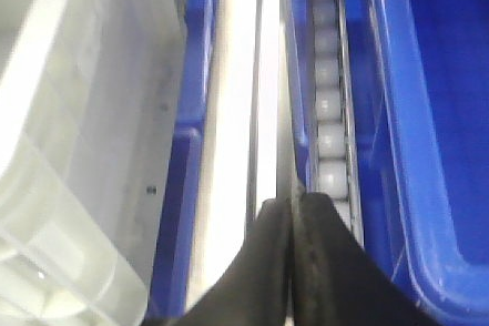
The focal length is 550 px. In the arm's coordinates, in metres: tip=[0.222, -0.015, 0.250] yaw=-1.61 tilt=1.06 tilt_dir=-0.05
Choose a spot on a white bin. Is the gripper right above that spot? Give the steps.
White bin: at (62, 31)
Spot straight below the gripper: (295, 225)
Offset right in the picture: about -0.097 m
Offset up in the picture: about 0.114 m
Picture right, in the arm's axes = (cos(yaw), sin(yaw)) = (cos(-1.61), sin(-1.61)) = (-0.039, -0.999)
Picture up, in the arm's axes = (-sin(yaw), cos(yaw)) = (0.999, -0.039)
Move = offset right * picture right + offset up * picture up = -0.097 * (-0.039, -0.999) + 0.114 * (0.999, -0.039) = (0.118, 0.092) m
Goal = tip + move = (0.222, -0.015) + (0.118, 0.092) = (0.340, 0.077) m
Length of the move = sqrt(0.118^2 + 0.092^2) = 0.150 m
Lined up (within 0.02 m)? 0.150 >= 0.02, so no
